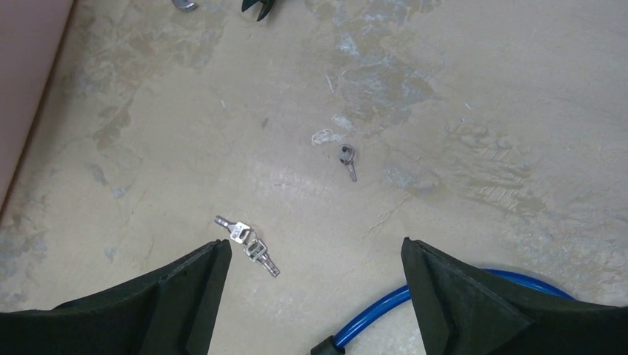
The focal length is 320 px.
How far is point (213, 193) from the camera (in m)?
0.331
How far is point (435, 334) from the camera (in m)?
0.107
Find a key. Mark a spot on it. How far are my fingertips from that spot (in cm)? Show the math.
Where the fingertips would meet: at (315, 238), depth ~ 14.8 cm
Key: at (255, 248), depth ~ 31.3 cm
Forward = object depth - fingertip depth = 31.3 - 14.8 = 16.5 cm
Right of the fingertips ~ -6.0 cm
Down from the fingertips ~ 3.8 cm
Distance = sqrt(forward**2 + right**2 + down**2) = sqrt(16.5**2 + (-6.0)**2 + 3.8**2) = 18.0 cm
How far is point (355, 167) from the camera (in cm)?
29.4
